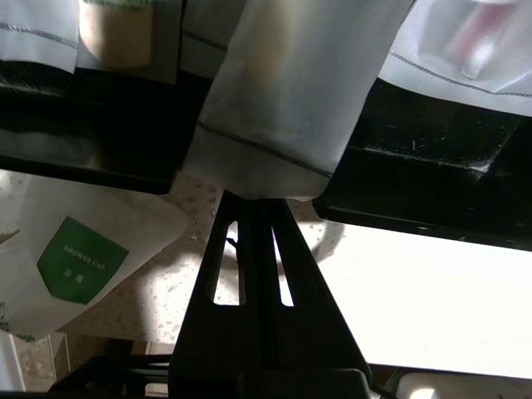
**Determine the physical width of the green label at column 82, row 258.**
2.8 centimeters.

**Tell me the distance from the viewpoint to the green label at column 82, row 258.**
14.6 centimeters.

**what is distance of the white packet at column 13, row 30 to the camera**
11.2 centimeters.

